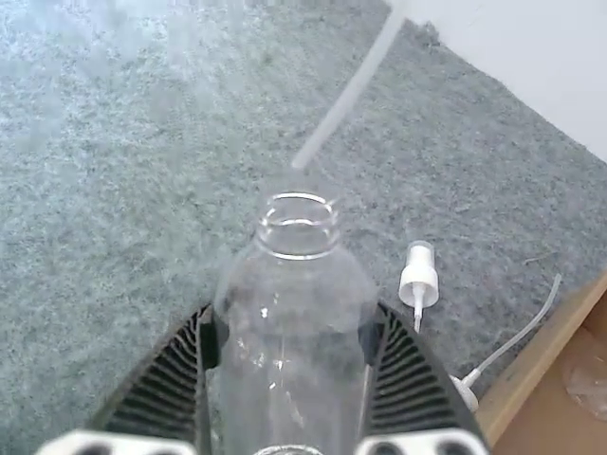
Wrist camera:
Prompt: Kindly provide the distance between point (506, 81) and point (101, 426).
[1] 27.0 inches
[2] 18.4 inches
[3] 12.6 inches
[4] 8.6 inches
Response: 2

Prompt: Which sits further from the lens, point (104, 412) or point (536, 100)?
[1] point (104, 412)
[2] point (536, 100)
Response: 2

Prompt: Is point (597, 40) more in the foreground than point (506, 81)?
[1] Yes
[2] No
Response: 1

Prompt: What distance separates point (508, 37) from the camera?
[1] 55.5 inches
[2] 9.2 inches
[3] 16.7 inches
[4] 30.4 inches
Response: 3

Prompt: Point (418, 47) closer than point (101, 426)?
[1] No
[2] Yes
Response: 1

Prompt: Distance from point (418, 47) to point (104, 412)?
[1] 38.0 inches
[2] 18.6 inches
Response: 2

